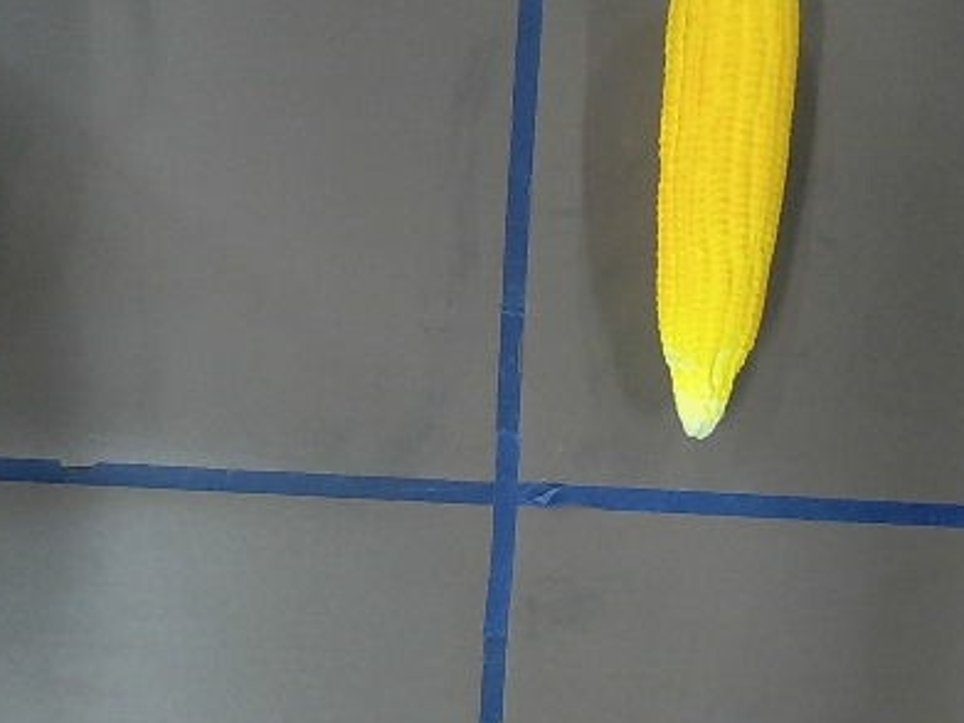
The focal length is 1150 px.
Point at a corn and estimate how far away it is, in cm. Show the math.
Position in the image: (733, 30)
Edge pixels: (659, 186), (782, 194)
Apparent span = √((782 - 659)² + (194 - 186)²) = 123 px
Actual span ≈ 4.7 cm
Depth = focal length × actual span / apparent span = 1150 × 4.7 / 123 = 43.9 cm
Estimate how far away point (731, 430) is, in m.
0.490
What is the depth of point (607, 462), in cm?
49.1
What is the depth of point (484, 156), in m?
0.475
